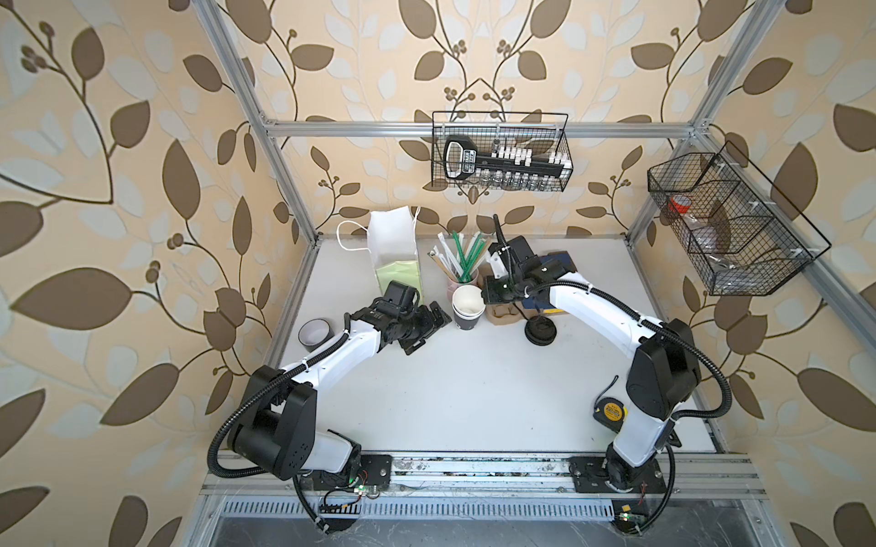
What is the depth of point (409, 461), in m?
0.778
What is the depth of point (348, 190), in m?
1.114
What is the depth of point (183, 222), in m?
0.692
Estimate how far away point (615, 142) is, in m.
0.976
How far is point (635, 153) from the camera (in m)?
1.004
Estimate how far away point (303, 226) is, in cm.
119.9
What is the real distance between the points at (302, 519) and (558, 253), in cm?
98.3
